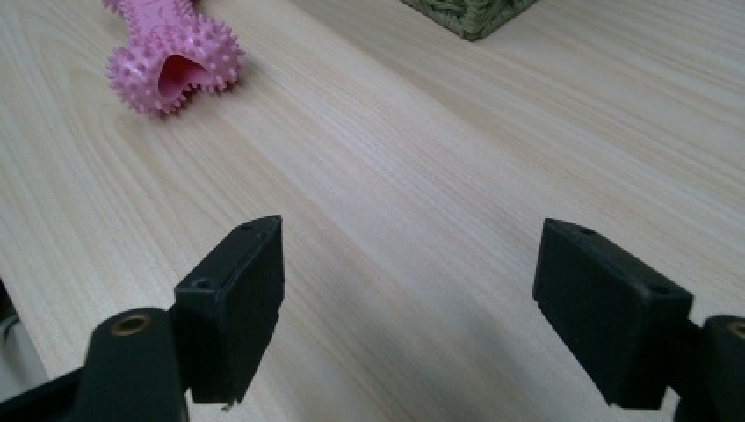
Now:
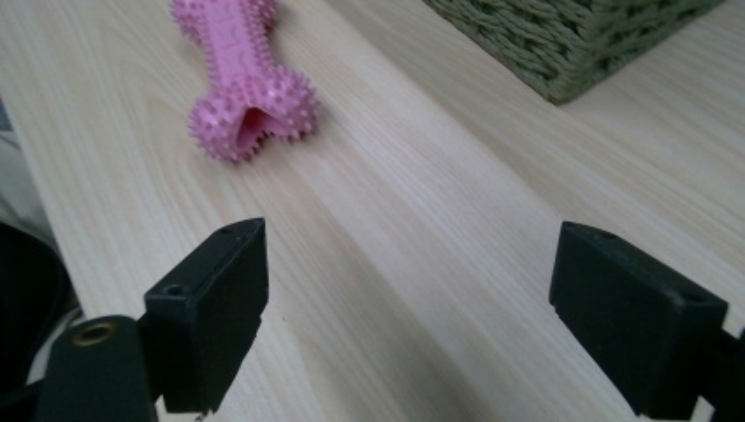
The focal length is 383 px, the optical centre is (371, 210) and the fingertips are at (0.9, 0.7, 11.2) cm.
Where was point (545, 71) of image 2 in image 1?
[456, 8]
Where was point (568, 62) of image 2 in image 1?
out of view
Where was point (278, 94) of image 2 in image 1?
[197, 38]
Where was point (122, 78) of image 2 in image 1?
[42, 53]
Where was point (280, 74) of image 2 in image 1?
[199, 22]
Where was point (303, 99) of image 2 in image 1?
[223, 43]
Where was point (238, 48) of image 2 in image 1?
[157, 4]
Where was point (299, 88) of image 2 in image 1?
[219, 34]
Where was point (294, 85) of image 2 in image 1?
[213, 30]
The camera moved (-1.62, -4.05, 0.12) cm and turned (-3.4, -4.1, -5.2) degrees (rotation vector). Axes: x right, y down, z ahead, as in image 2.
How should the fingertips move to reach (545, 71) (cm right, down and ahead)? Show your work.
In image 1: (456, 8)
Lens distortion: small
With the camera's turn undone = (456, 8) rotated by (3.4, 4.1, 5.2) degrees = (509, -16)
Parallax in y = -16 - 71 = -87 px
Pixels from centre = -16 - 210 = -226 px
Depth = (focal length * move down - pixels from centre * move ahead) / parallax = (383 * (-4.05) - (-226) * 0.12) / (-87) = (-1551.15 - (-27.12)) / (-87) = -1524.03 / (-87) = 17.5 cm
Right of the camera = (x - centre x) * depth / focal length = (545 - 371) * 17.5 / 383 = 8.0 cm
Down from the camera = (y - centre y) * depth / focal length = (71 - 210) * 17.5 / 383 = -6.4 cm
From the fingertips = (right, down, depth) - fingertips = (8.0, -6.4, 17.5) - (0.9, 0.7, 11.2) = (7.1, -7.1, 6.3) cm
Between the fingers? no
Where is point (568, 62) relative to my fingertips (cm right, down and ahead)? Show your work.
In image 1: out of view, so can't triangulate
Depth ≈ 16.1 cm
Right of the camera = (x - centre x) * depth / focal length = (568 - 371) * 16.1 / 383 = 8.3 cm
Down from the camera = (y - centre y) * depth / focal length = (62 - 210) * 16.1 / 383 = -6.2 cm
From the fingertips = (right, down, depth) - fingertips = (8.3, -6.2, 16.1) - (0.9, 0.7, 11.2) = (7.4, -6.9, 4.9) cm
Between the fingers? no
